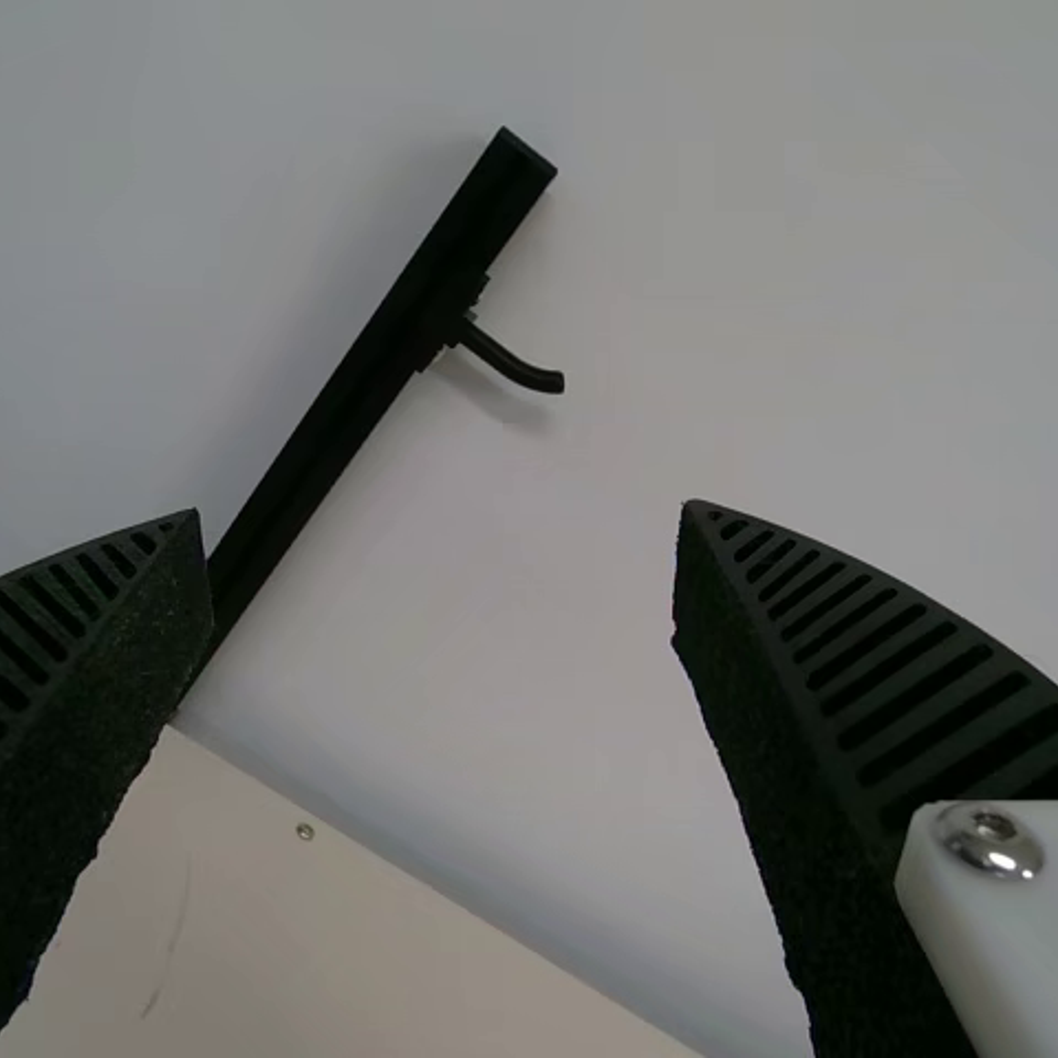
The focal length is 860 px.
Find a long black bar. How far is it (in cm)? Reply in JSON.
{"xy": [417, 320], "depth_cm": 51.4}
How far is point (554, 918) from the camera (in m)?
0.714
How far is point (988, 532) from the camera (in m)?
0.578
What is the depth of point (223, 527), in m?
0.613
